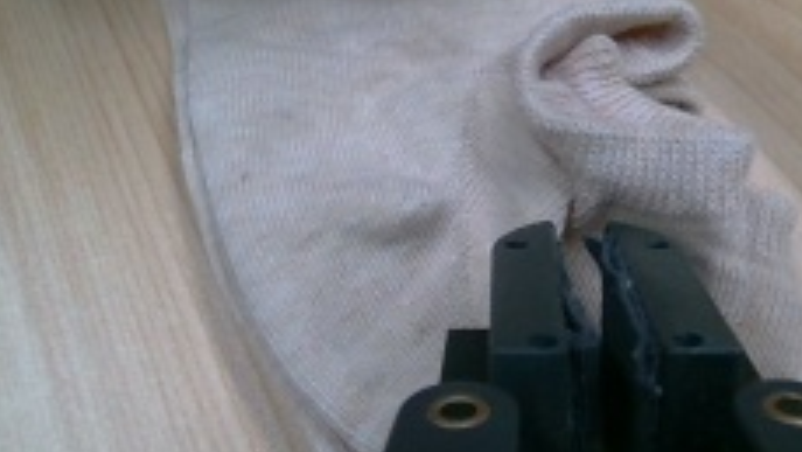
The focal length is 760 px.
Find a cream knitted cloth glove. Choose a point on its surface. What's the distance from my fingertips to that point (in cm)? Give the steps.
Where the fingertips would meet: pixel (573, 293), depth ≈ 11.2 cm
Cream knitted cloth glove: pixel (436, 36), depth ≈ 13.4 cm
Ahead = object depth - fingertip depth = 13.4 - 11.2 = 2.2 cm
Right of the fingertips ≈ -2.2 cm
Down from the fingertips ≈ -4.4 cm
Total distance = √(ahead² + right² + down²) = √(2.2² + (-2.2)² + (-4.4)²) = 5.4 cm
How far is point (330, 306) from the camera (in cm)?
10.2
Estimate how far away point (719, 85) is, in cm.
14.2
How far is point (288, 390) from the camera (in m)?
0.10
